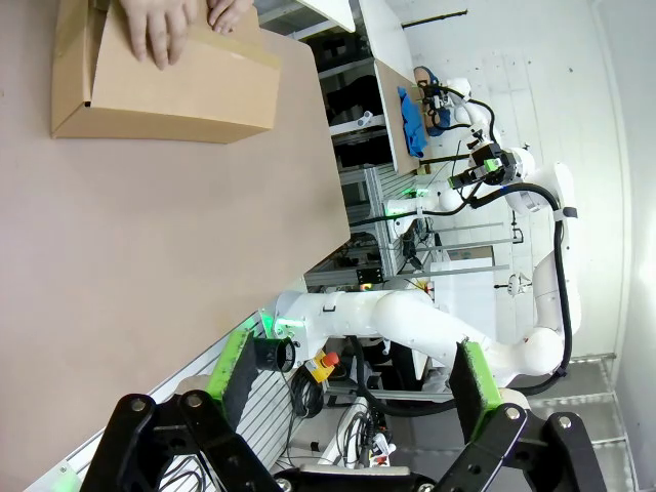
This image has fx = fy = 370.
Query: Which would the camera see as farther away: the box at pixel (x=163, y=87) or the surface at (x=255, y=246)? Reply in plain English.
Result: Checking the box at pixel (x=163, y=87) against the surface at (x=255, y=246), the farther from the camera turns out to be the surface at (x=255, y=246).
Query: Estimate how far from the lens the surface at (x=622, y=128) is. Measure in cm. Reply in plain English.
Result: Along the camera's viewing axis, the surface at (x=622, y=128) is 214.0 centimetres out.
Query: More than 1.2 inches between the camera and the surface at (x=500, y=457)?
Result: yep
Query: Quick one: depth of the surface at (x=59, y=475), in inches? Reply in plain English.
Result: The range from the camera to the surface at (x=59, y=475) is 15.5 inches.
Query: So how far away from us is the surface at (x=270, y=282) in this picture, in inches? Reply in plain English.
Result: In camera coordinates, the surface at (x=270, y=282) has a depth of 29.2 inches.
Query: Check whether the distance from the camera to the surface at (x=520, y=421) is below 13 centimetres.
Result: yep
